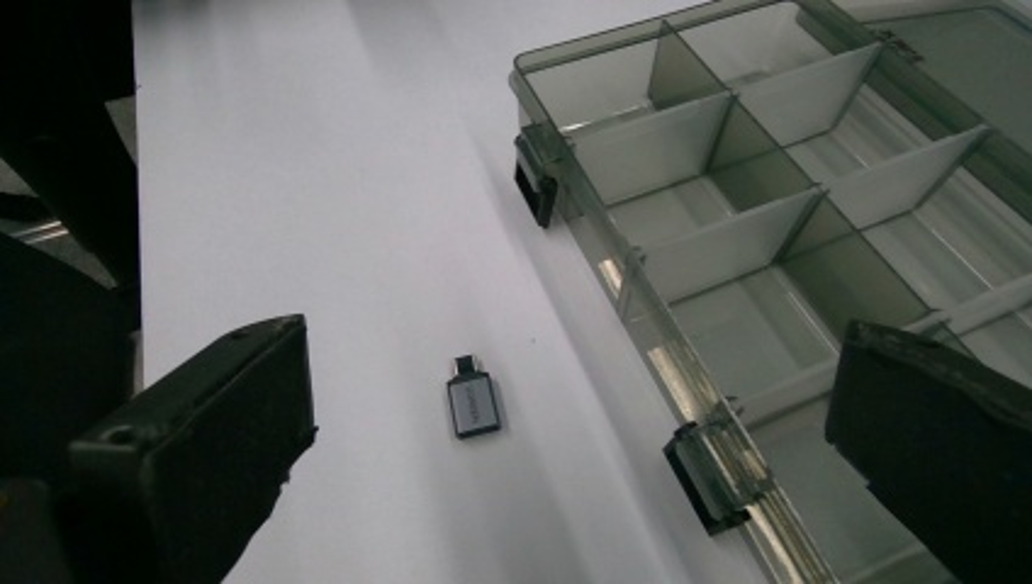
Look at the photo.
[request] What would the small silver adapter at (x=473, y=402) measure tip to tip in centimetres? Roughly is fine.
[reply] 3 cm, roughly.
